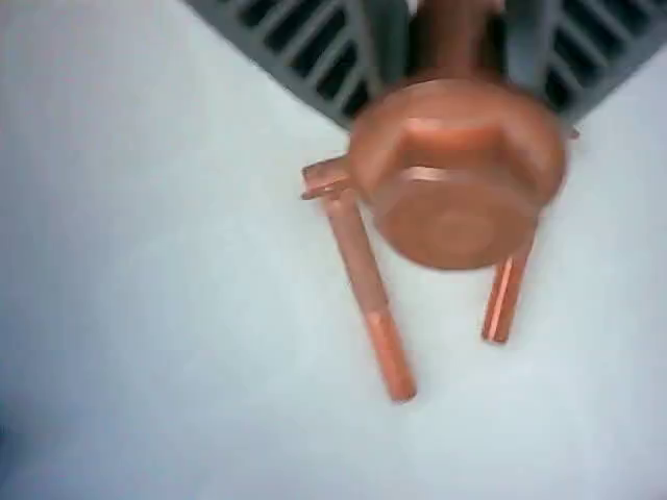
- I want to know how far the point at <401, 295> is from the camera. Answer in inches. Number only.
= 11.7
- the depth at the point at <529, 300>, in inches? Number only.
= 11.2
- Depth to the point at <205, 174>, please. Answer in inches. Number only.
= 12.7
